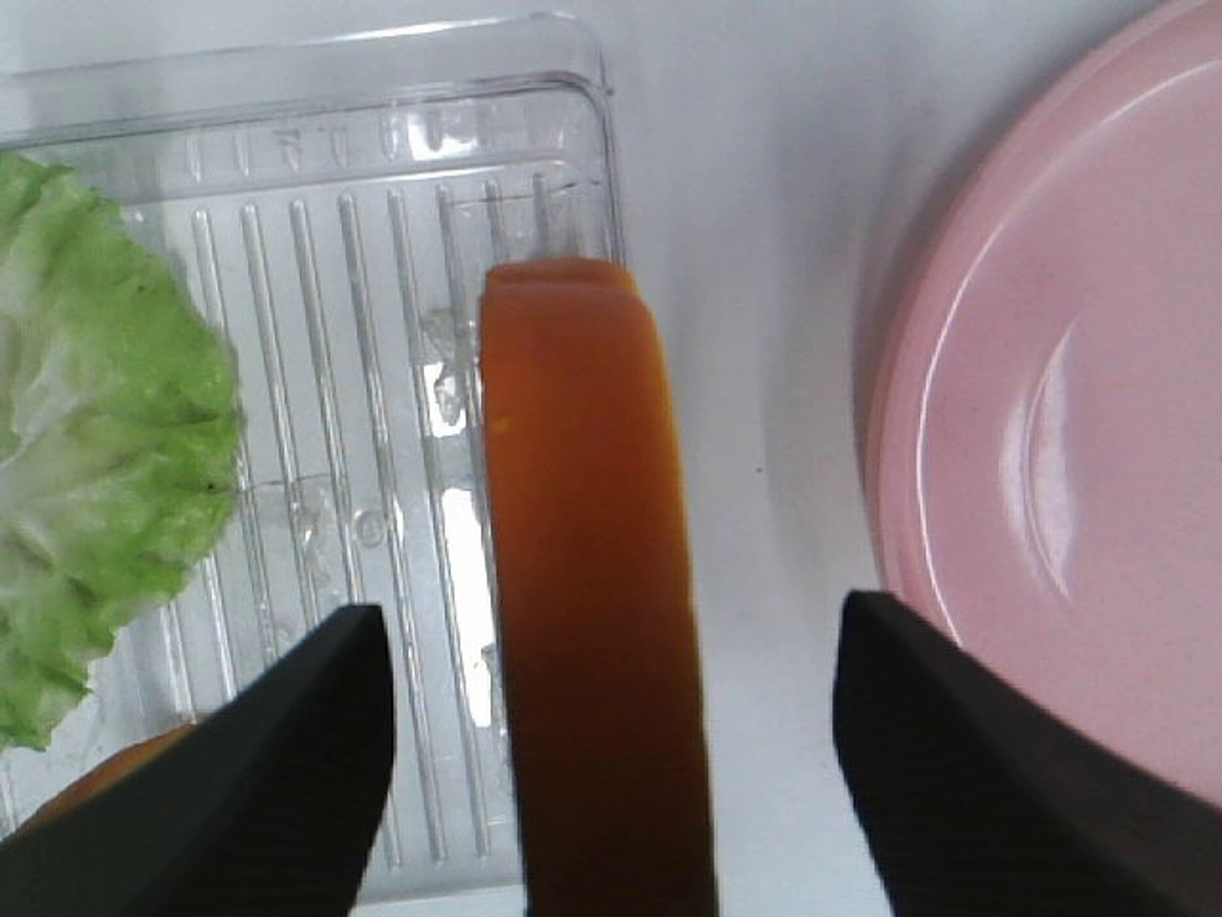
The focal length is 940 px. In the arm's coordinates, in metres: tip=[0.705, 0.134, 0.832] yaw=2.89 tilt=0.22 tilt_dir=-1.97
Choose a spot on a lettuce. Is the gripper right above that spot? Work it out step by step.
Lettuce: at (121, 421)
Spot straight below the gripper: (607, 664)
Offset right in the image ≈ -0.100 m
Offset up in the image ≈ 0.017 m
Image right, in the arm's axes = (cos(yaw), sin(yaw)) = (cos(2.89), sin(2.89)) = (-0.969, 0.249)
Image up, in the arm's axes = (-sin(yaw), cos(yaw)) = (-0.249, -0.969)
Move = offset right * image right + offset up * image up = -0.100 * (-0.969, 0.249) + 0.017 * (-0.249, -0.969) = (0.093, -0.041) m
Target = tip + move = (0.705, 0.134) + (0.093, -0.041) = (0.798, 0.093) m
Length of the move = sqrt(0.093^2 + (-0.041)^2) = 0.102 m
Lined up (within 0.02 m)? 0.102 >= 0.02, so no
